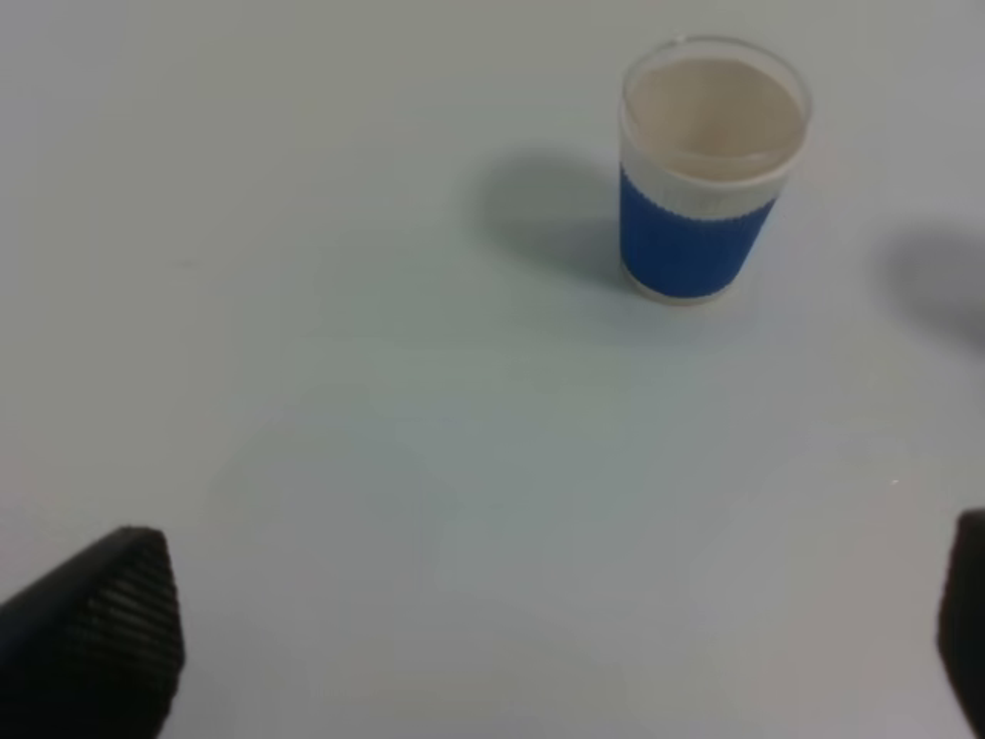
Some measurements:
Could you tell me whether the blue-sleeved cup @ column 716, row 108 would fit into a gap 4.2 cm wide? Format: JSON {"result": false}
